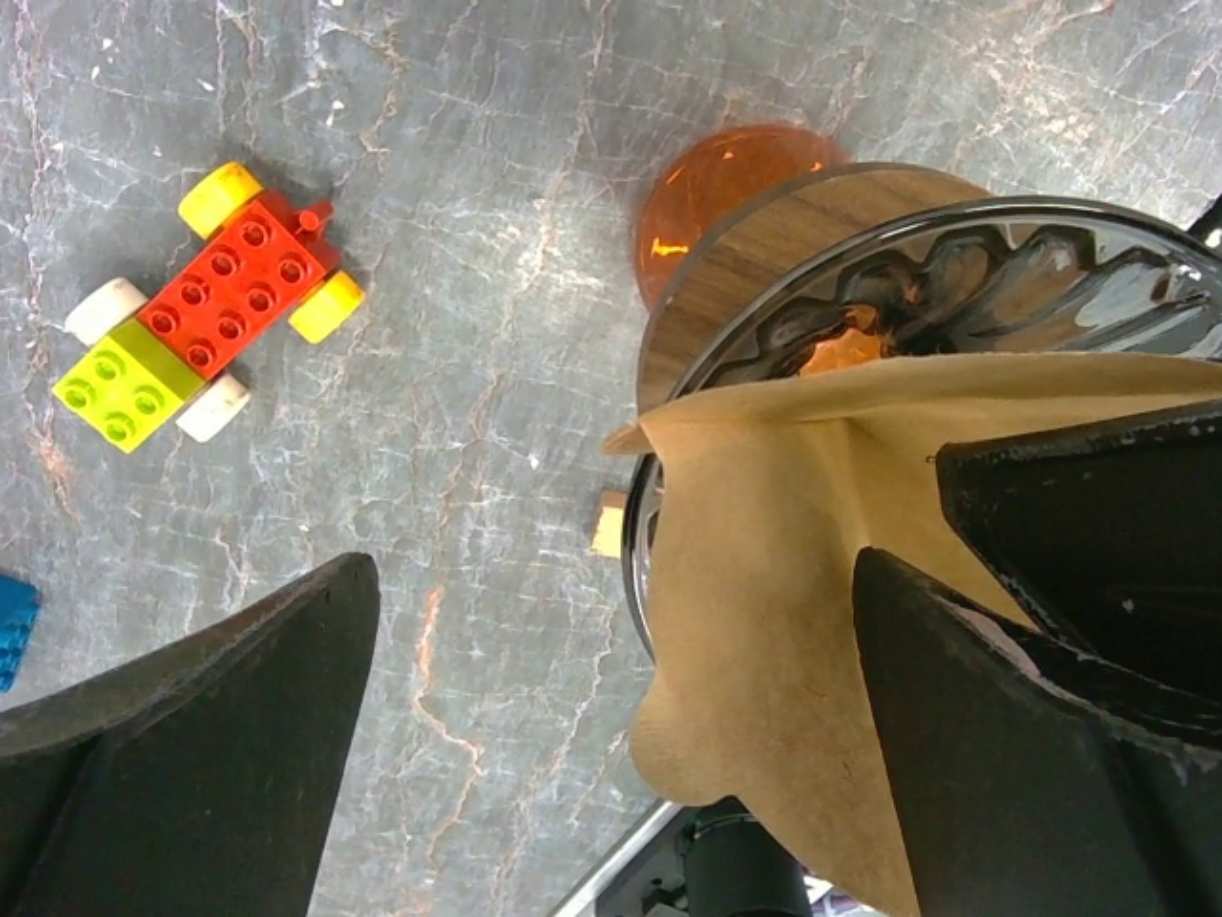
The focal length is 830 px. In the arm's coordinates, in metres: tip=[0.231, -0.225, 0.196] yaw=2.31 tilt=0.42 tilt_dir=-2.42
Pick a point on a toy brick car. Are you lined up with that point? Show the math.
Toy brick car: pixel (151, 377)
Going straight down, the gripper lands at: (610, 294)
Error right in the image ≈ -0.155 m
Error up in the image ≈ -0.013 m
Image right, in the arm's axes = (cos(yaw), sin(yaw)) = (cos(2.31), sin(2.31)) = (-0.674, 0.739)
Image up, in the arm's axes = (-sin(yaw), cos(yaw)) = (-0.739, -0.674)
Move = error right × image right + error up × image up = -0.155 × (-0.674, 0.739) + (-0.013) × (-0.739, -0.674) = (0.114, -0.106) m
Target = tip + move = (0.231, -0.225) + (0.114, -0.106) = (0.345, -0.331) m
Length of the move = √(0.114² + (-0.106)²) = 0.156 m
Lined up (within 0.02 m)? 0.156 ≥ 0.02, so no
